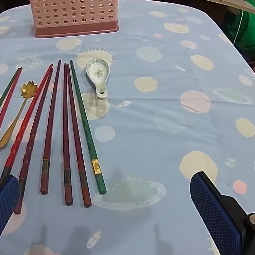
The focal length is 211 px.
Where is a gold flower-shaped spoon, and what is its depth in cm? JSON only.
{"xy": [18, 112], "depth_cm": 28.1}
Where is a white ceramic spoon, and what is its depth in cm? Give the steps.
Pixel: (99, 74)
Endpoints: (86, 77), (107, 79)
Size in the image = √((107 − 86)² + (79 − 77)²) = 21 px
True size ≈ 3.2 cm
Distance from the camera = focal length × true size / size in the image = 211 × 3.2 / 21 = 32.2 cm
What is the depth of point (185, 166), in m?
0.222
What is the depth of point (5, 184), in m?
0.093
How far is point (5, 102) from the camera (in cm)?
29.2
